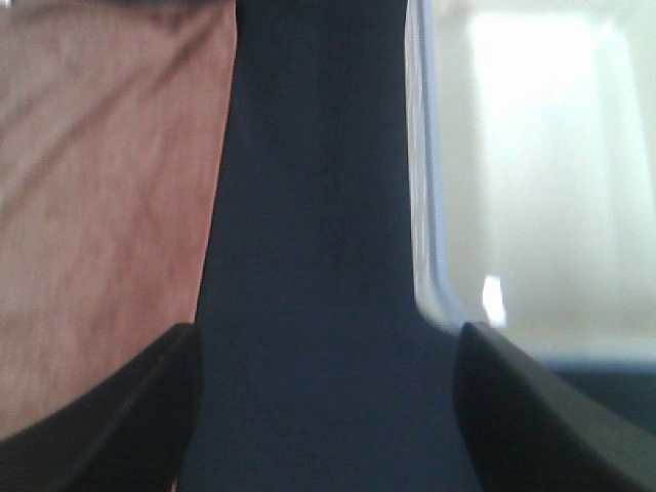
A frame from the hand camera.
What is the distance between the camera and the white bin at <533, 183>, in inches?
About 18.3 in
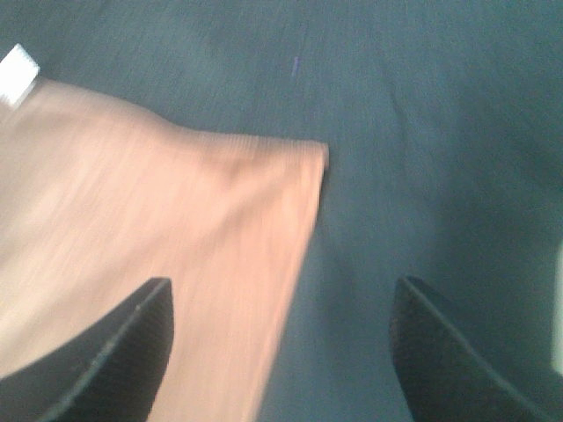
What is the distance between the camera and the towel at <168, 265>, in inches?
About 12.8 in
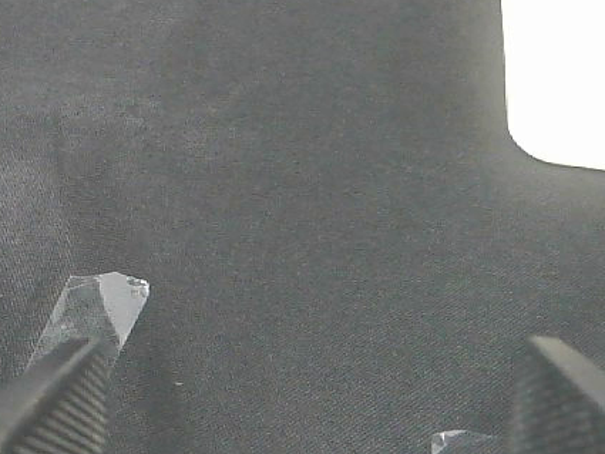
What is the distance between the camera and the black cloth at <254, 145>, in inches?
About 18.2 in
